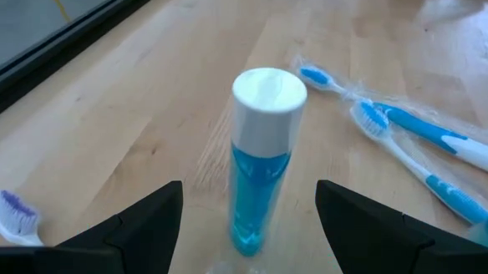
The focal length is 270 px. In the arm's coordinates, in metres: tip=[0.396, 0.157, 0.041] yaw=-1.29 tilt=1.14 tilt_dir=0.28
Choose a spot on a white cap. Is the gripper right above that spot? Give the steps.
White cap: pixel (267, 114)
Going straight down, the gripper lands at: (247, 189)
Error right in the image ≈ 0.003 m
Error up in the image ≈ -0.005 m (measured in the arm's xy plane; from this camera angle, the point appears above the landing spot)
Image right, in the arm's axes = (cos(yaw), sin(yaw)) = (cos(-1.29), sin(-1.29)) = (0.277, -0.961)
Image up, in the arm's axes = (-sin(yaw), cos(yaw)) = (0.961, 0.277)
Move = error right · image right + error up · image up = 0.003 · (0.277, -0.961) + (-0.005) · (0.961, 0.277) = (-0.004, -0.004) m
Goal = tip + move = (0.396, 0.157) + (-0.004, -0.004) = (0.392, 0.153) m
Length of the move = √((-0.004)² + (-0.004)²) = 0.006 m
Lined up (within 0.02 m)? 0.006 < 0.02, so yes
